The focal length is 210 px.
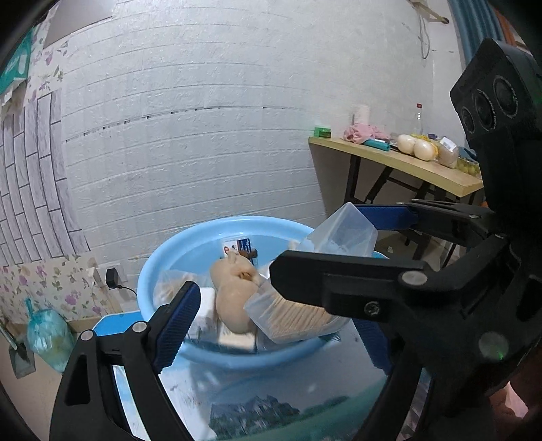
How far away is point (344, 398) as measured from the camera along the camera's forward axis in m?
0.164

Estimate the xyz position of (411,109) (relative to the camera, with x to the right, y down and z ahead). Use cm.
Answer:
(85.7, -72.5, 92.1)

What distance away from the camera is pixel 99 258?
1.869 feet

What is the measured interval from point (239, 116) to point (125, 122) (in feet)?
1.211

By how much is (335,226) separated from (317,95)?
76.1 centimetres

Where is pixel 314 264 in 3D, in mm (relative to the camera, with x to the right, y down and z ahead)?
(13, 12, 64)

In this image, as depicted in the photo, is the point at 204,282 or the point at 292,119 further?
the point at 292,119

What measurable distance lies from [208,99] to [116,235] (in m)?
0.545

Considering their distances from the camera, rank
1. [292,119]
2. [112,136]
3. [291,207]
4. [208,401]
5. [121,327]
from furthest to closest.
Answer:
[291,207] → [292,119] → [112,136] → [121,327] → [208,401]

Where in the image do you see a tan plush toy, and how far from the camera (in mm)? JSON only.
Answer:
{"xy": [234, 299], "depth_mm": 158}

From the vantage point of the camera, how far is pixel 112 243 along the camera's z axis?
579mm

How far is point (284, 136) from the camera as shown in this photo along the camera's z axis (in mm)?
702

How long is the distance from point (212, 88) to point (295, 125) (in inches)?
12.98

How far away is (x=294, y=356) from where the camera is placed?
0.444 ft

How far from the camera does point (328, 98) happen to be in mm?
694

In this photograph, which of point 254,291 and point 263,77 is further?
point 263,77

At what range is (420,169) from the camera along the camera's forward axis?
15.04 inches

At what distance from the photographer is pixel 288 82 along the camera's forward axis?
1.984ft
